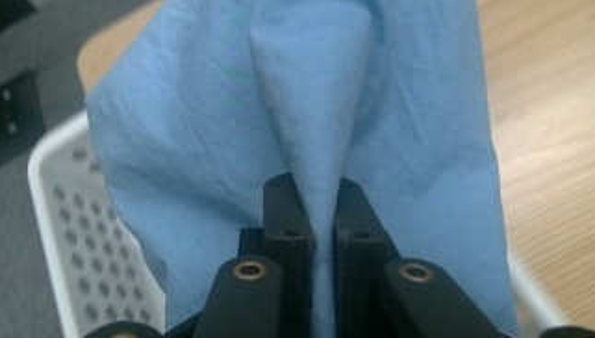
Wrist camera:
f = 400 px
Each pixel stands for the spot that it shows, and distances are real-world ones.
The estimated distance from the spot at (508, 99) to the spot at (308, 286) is 220 millimeters.
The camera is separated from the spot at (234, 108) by 124 millimeters.
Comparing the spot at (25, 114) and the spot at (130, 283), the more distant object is the spot at (25, 114).
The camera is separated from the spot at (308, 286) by 81 millimeters.
